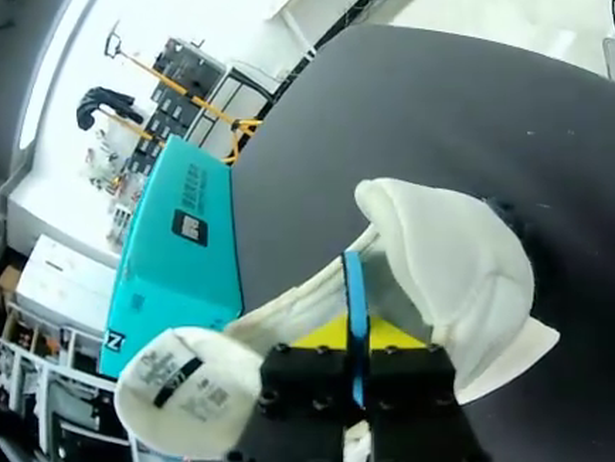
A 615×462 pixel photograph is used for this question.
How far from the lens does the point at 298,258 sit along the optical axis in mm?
310

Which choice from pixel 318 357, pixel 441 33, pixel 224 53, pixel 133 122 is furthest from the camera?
pixel 224 53

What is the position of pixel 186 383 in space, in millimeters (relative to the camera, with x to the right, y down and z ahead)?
(-54, 65, 109)

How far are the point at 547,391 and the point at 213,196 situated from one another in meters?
0.527

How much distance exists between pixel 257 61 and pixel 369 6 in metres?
1.333

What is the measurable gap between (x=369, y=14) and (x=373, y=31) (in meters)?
2.723

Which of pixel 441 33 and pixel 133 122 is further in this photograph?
pixel 133 122

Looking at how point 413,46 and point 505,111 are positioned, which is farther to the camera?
point 413,46

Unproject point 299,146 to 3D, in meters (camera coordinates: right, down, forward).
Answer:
(-0.013, -0.119, 0.412)

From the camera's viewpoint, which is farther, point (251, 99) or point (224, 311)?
point (251, 99)

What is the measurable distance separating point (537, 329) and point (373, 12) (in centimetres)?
316.0

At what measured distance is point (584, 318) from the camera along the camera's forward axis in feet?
0.316

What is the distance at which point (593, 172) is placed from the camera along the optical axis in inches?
4.38

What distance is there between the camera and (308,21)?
2484mm

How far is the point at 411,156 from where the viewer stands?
0.776 ft

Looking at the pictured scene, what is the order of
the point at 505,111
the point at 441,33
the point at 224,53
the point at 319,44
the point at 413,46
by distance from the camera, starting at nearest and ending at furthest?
the point at 505,111, the point at 441,33, the point at 413,46, the point at 224,53, the point at 319,44

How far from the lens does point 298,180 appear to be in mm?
373

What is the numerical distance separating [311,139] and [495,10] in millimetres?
1722

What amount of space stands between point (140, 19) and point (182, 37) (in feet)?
1.678

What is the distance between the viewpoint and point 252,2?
7.181 ft

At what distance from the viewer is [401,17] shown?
1864 mm

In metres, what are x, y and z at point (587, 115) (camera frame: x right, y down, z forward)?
(0.179, -0.074, 0.118)

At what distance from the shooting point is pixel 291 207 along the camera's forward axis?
0.361 metres
